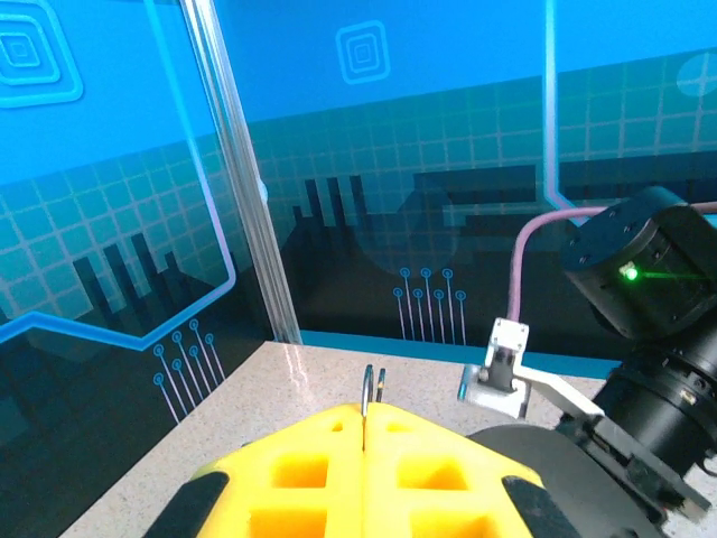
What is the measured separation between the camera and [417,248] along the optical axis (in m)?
0.712

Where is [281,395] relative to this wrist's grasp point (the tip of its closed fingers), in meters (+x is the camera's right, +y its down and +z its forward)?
(-0.124, 0.169, 0.606)

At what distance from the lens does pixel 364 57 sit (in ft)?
2.022

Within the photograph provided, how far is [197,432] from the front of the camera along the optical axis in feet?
2.138

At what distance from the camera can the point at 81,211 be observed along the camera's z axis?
545 millimetres

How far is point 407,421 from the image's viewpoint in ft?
0.267

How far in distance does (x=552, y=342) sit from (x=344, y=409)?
0.673 m

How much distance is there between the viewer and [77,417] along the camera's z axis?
0.543 metres

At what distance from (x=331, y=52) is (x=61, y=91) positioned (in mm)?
354

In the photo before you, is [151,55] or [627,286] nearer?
[627,286]

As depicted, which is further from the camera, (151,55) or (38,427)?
(151,55)

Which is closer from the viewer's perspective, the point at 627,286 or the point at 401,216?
the point at 627,286

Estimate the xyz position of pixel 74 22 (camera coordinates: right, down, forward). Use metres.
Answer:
(-0.351, -0.303, 0.534)

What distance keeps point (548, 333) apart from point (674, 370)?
0.461 m

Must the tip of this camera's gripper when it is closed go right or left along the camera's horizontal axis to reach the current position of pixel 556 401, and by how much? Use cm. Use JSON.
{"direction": "right", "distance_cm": 11.4}

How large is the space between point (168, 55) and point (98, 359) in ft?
1.480

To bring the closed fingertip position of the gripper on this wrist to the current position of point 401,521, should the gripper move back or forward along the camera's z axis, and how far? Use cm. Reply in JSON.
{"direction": "back", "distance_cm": 3.8}

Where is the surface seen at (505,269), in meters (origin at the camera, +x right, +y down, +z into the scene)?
(0.224, 0.002, 0.663)

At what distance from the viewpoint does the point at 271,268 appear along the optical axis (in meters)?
0.836

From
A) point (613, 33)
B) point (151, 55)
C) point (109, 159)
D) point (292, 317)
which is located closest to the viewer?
point (613, 33)

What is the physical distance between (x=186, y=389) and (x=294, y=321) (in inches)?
10.13

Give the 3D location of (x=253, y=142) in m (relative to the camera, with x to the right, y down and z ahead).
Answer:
(-0.182, -0.218, 0.758)

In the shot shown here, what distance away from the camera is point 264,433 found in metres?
0.627

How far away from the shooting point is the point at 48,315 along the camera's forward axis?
513mm

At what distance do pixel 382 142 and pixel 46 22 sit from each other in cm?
44.1

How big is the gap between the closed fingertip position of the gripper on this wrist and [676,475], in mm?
192

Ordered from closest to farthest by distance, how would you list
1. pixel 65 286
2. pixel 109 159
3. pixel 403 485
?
1. pixel 403 485
2. pixel 65 286
3. pixel 109 159
